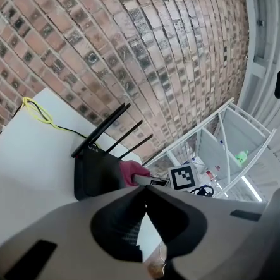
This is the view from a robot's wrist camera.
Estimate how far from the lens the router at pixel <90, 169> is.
about 241 millimetres

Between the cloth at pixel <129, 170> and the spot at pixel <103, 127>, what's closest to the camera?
the spot at pixel <103, 127>

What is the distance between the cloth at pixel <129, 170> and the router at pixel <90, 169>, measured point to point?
about 119 millimetres

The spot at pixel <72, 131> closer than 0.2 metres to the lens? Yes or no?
no

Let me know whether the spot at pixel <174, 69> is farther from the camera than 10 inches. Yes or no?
yes

